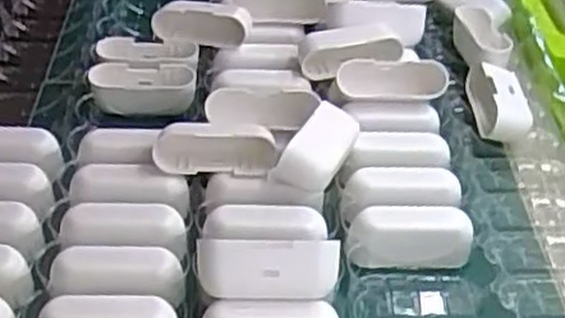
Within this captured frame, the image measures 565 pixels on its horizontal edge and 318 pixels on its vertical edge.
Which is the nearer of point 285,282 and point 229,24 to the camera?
point 285,282

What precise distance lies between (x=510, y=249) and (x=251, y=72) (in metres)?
0.19

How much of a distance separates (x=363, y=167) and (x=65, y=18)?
10.84 inches

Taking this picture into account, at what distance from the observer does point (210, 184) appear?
17.04 inches

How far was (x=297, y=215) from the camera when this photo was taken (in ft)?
1.36

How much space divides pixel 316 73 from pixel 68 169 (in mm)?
166

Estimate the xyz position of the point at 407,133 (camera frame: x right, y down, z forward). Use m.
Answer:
(0.072, -0.015, 0.472)

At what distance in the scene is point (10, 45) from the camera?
1.831ft

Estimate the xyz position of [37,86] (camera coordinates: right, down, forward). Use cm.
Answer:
(-16.1, -4.8, 52.7)

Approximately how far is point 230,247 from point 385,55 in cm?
19.2

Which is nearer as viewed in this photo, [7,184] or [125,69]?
[7,184]

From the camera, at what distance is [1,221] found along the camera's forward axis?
1.328 feet

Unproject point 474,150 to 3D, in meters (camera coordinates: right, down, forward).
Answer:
(0.114, -0.005, 0.487)

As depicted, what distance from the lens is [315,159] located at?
42.4 cm

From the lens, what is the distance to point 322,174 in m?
0.42

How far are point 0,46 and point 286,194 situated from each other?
250 millimetres

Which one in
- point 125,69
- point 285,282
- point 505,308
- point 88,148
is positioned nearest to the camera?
point 285,282

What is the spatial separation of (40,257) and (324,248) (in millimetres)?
141

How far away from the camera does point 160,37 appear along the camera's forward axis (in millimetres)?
531

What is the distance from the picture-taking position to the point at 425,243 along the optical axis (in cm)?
41.9

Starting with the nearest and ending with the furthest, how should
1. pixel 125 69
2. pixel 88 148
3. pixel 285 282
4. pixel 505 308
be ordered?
pixel 285 282 < pixel 505 308 < pixel 88 148 < pixel 125 69

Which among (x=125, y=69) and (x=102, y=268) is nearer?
(x=102, y=268)

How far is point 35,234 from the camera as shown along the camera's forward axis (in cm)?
40.4
